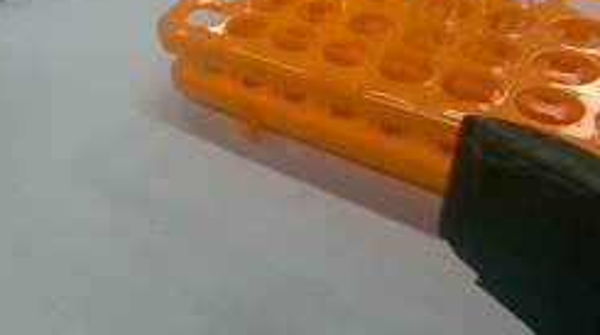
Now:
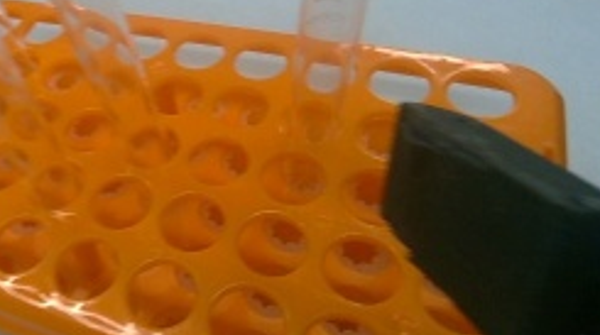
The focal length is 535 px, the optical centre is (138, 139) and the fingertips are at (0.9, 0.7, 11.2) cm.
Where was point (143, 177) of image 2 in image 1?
[506, 38]
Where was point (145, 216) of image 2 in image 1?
[516, 60]
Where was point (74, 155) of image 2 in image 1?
[437, 22]
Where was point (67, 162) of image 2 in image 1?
[433, 26]
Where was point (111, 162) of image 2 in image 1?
[474, 28]
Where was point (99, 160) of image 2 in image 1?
[462, 26]
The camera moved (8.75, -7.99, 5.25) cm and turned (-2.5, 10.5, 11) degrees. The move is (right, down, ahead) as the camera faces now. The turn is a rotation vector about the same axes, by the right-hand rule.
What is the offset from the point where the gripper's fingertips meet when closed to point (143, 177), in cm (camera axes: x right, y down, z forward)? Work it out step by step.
Match in image 1: (506, 38)
Lens distortion: small
Without the rotation = (506, 38) rotated by (2.5, -10.5, -11) degrees = (355, -29)
Parallax in x = 355 − 143 = 212 px
Pixels from centre = 355 − 138 = 217 px
Depth = (focal length × move right − pixels from centre × move ahead) / parallax = (535 × 8.75 − 217 × 5.25) / 212 = (4681.25 − 1139.25) / 212 = 3542 / 212 = 16.7 cm
Right of the camera = (x − centre x) × depth / focal length = (143 − 138) × 16.7 / 535 = 0.2 cm
Down from the camera = (y − centre y) × depth / focal length = (177 − 139) × 16.7 / 535 = 1.2 cm
From the fingertips = (right, down, depth) − fingertips = (0.2, 1.2, 16.7) − (0.9, 0.7, 11.2) = (-0.7, 0.5, 5.5) cm
Is that point where the fingertips would close? no
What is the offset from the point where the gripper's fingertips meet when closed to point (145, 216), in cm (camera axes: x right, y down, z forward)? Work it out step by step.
Match in image 1: (516, 60)
Lens distortion: small
Without the rotation = (516, 60) rotated by (2.5, -10.5, -11) degrees = (367, -11)
Parallax in y = -11 − 216 = -227 px
Pixels from centre = -11 − 139 = -150 px
Depth = (focal length × move down − pixels from centre × move ahead) / parallax = (535 × (-7.99) − (-150) × 5.25) / (-227) = (-4274.65 − (-787.5)) / (-227) = -3487.15 / (-227) = 15.4 cm
Right of the camera = (x − centre x) × depth / focal length = (145 − 138) × 15.4 / 535 = 0.2 cm
Down from the camera = (y − centre y) × depth / focal length = (216 − 139) × 15.4 / 535 = 2.2 cm
From the fingertips = (right, down, depth) − fingertips = (0.2, 2.2, 15.4) − (0.9, 0.7, 11.2) = (-0.7, 1.5, 4.2) cm
Is that point where the fingertips would close? no
